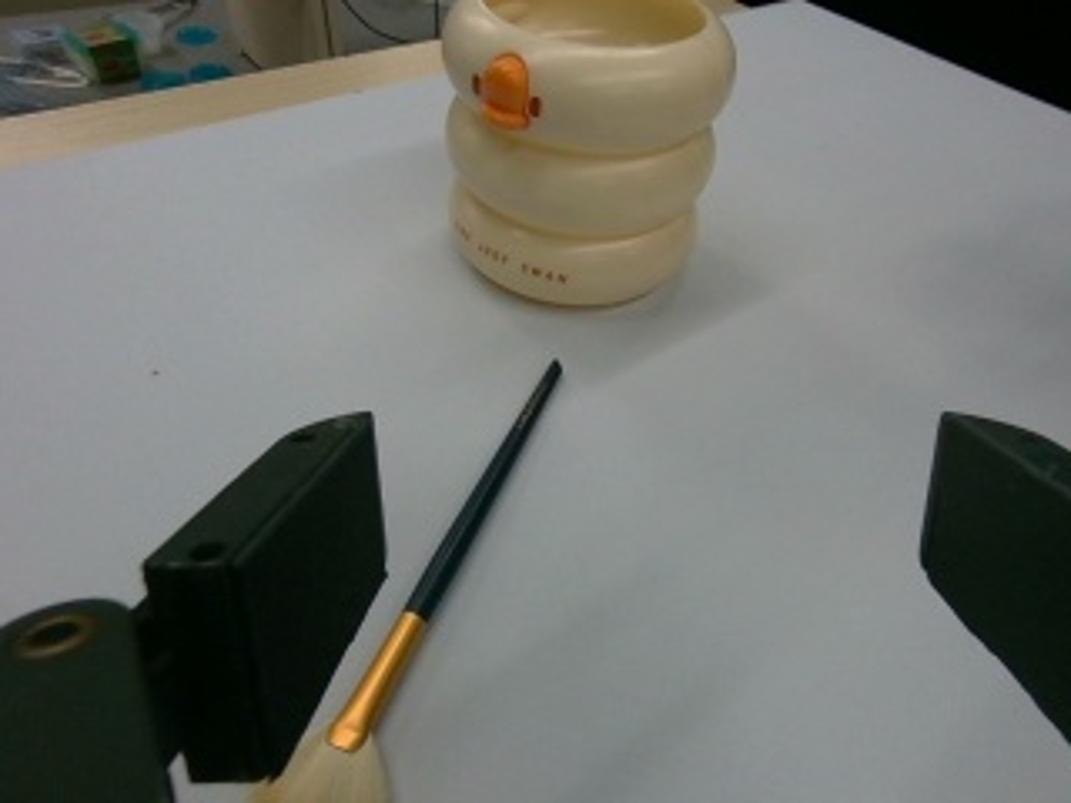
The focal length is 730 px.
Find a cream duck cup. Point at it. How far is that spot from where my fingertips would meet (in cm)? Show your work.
Where the fingertips would meet: pixel (661, 443), depth: about 11.2 cm
Cream duck cup: pixel (594, 78), depth: about 21.6 cm
Ahead = object depth - fingertip depth = 21.6 - 11.2 = 10.4 cm
Right of the fingertips: about -1.0 cm
Down from the fingertips: about -10.3 cm
Total distance = sqrt(ahead^2 + right^2 + down^2) = sqrt(10.4^2 + (-1.0)^2 + (-10.3)^2) = 14.7 cm
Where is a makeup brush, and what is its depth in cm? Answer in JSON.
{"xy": [336, 764], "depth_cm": 15.9}
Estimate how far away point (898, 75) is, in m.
0.497
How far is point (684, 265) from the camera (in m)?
0.314
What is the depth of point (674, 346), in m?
0.277
